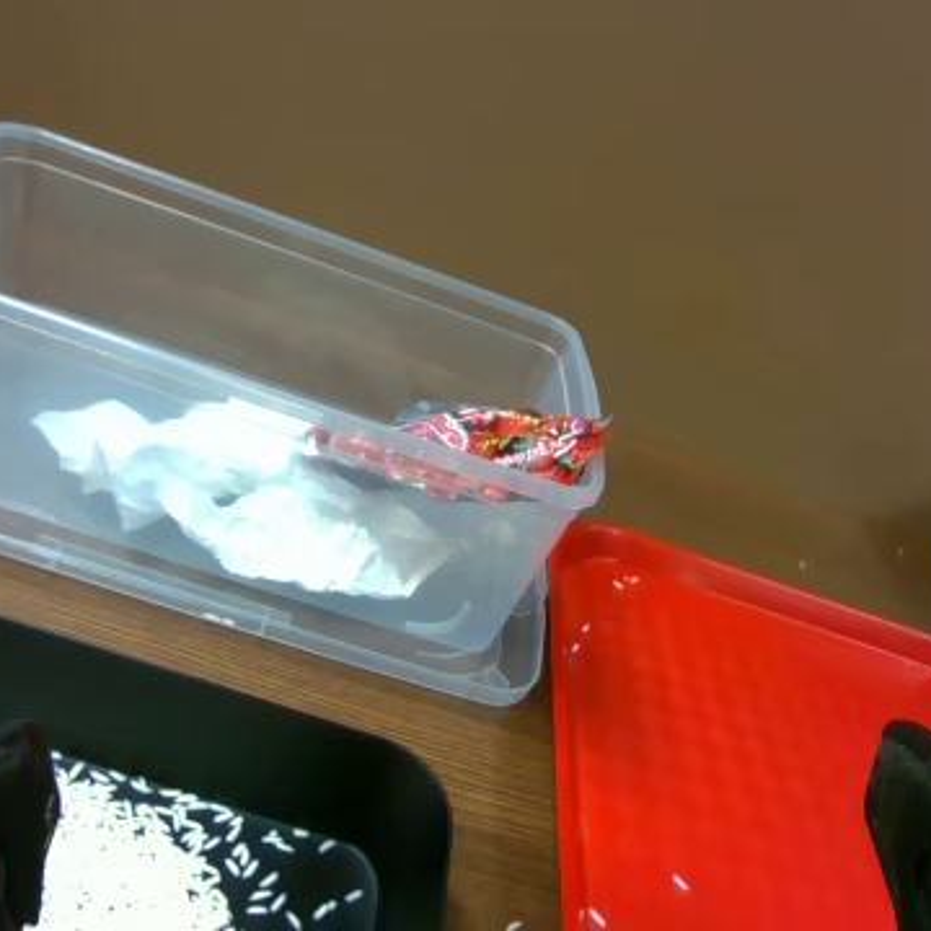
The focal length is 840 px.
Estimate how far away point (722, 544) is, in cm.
54.2
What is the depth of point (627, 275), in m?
0.578
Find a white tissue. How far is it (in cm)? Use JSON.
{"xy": [205, 469], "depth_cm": 31.6}
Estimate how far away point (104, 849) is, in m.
0.241
